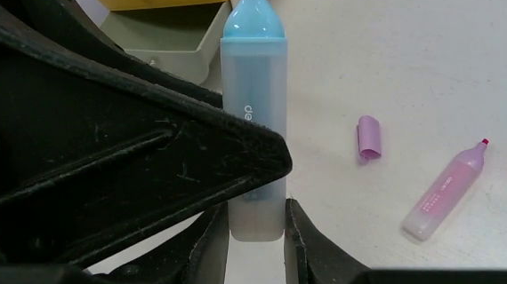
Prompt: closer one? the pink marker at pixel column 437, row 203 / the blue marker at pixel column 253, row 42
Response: the blue marker

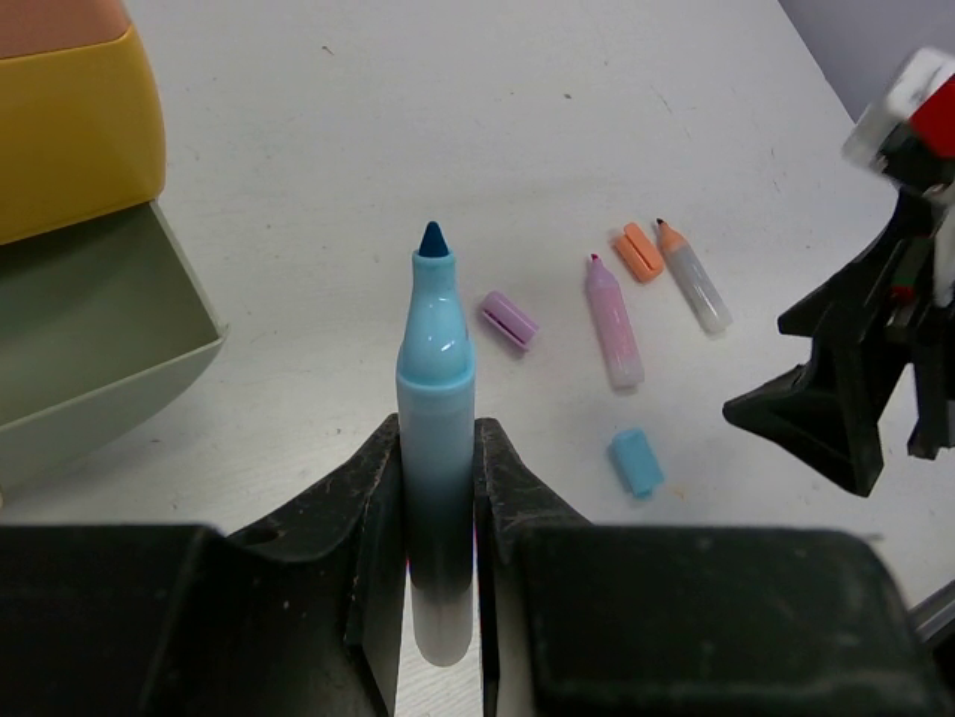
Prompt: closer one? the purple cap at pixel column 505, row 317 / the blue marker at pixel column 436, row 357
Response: the blue marker

